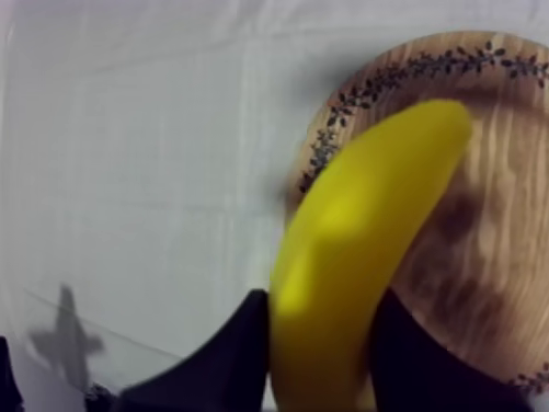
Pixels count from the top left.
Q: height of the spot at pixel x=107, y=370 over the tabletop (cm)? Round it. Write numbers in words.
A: zero centimetres
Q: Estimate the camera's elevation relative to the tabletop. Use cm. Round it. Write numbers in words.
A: thirty-four centimetres
